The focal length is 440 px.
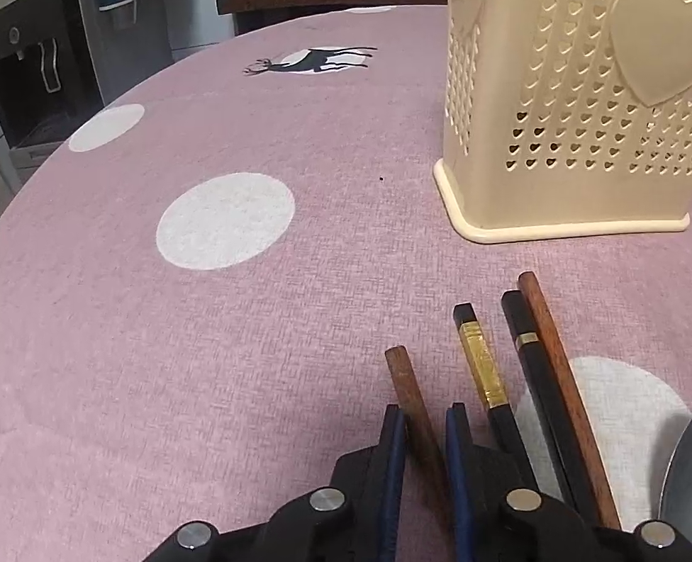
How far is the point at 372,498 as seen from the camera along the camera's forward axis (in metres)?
0.076

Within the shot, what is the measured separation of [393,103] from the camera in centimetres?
26.4

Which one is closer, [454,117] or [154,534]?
[154,534]

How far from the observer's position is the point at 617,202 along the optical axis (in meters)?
0.162

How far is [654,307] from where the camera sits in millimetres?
144

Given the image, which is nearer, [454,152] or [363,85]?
[454,152]

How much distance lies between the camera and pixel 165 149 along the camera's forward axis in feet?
0.837

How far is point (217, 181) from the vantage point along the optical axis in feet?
0.730

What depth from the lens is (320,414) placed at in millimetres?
132

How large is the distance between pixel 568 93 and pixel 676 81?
46 millimetres

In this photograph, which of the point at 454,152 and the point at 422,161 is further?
the point at 422,161

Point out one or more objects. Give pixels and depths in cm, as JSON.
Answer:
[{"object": "tablecloth", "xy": [140, 256], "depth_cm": 19.0}, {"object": "holder", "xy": [608, 66], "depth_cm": 11.2}]

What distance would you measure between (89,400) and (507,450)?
5.89 inches

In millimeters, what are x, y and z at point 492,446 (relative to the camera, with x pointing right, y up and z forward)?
(43, -50, 119)

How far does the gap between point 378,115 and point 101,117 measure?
24.2 cm

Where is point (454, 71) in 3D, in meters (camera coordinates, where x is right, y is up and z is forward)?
(0.040, 0.085, 0.156)

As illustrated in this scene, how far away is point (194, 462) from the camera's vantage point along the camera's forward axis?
12.4 centimetres

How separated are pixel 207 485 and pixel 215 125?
22.5 centimetres
